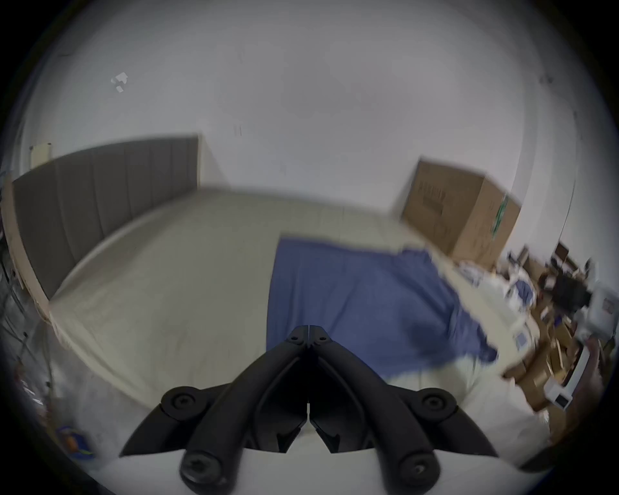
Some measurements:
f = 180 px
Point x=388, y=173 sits 113.5 cm from the camera.
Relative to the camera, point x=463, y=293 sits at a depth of 52.7 cm.
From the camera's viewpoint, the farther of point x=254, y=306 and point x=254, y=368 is point x=254, y=306.
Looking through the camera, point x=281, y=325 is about 32.3 cm away.
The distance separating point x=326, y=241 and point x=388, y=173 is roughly 84.2 cm.
